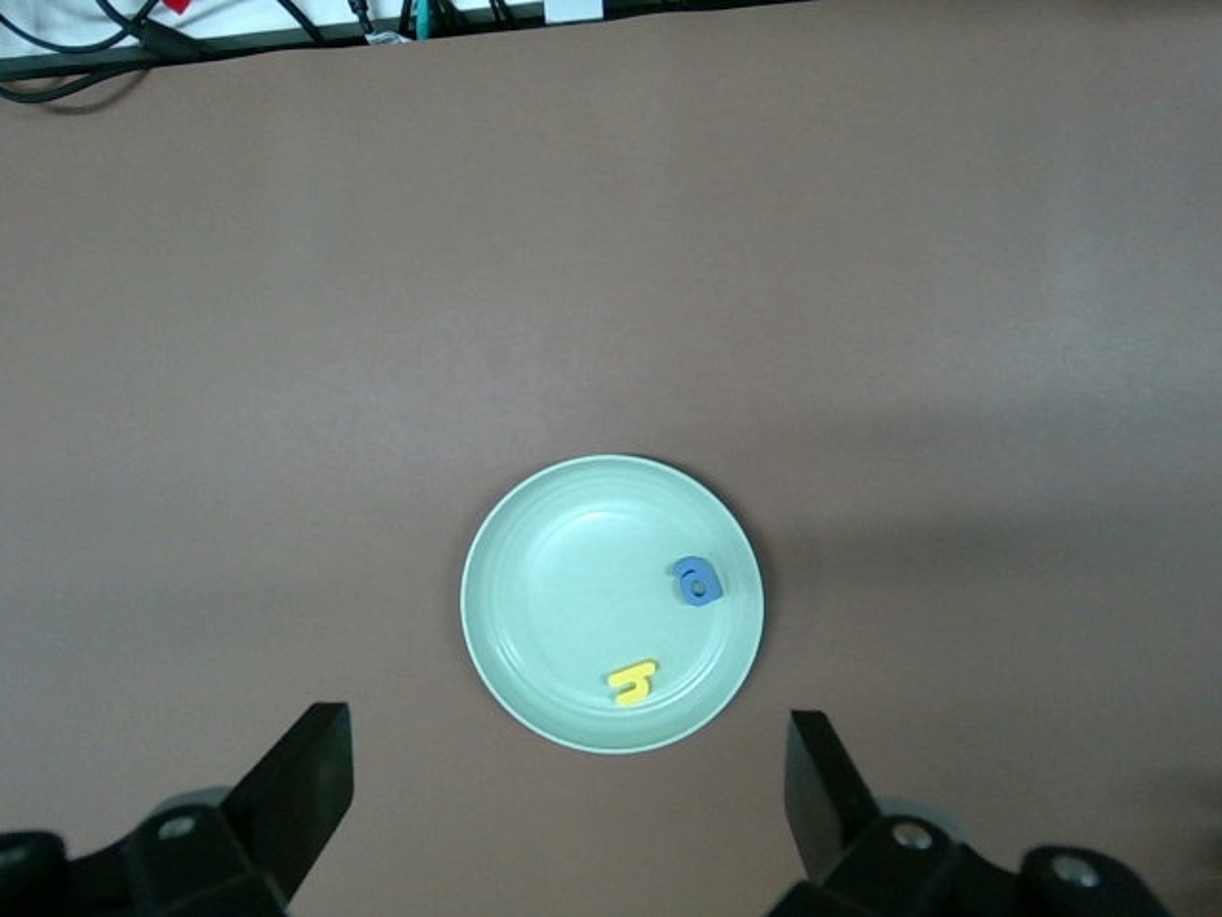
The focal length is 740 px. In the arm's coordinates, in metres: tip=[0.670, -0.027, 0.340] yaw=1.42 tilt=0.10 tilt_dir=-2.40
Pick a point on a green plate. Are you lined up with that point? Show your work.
Green plate: at (575, 600)
Spot straight below the gripper: (640, 544)
Offset right in the picture ~ -0.046 m
Offset up in the picture ~ -0.039 m
Picture right, in the arm's axes = (cos(yaw), sin(yaw)) = (cos(1.42), sin(1.42)) = (0.150, 0.989)
Picture up, in the arm's axes = (-sin(yaw), cos(yaw)) = (-0.989, 0.150)
Move = offset right * picture right + offset up * picture up = -0.046 * (0.150, 0.989) + (-0.039) * (-0.989, 0.150) = (0.032, -0.051) m
Goal = tip + move = (0.670, -0.027) + (0.032, -0.051) = (0.702, -0.078) m
Length of the move = sqrt(0.032**2 + (-0.051)**2) = 0.060 m
Lined up (within 0.02 m)? 0.060 >= 0.02, so no
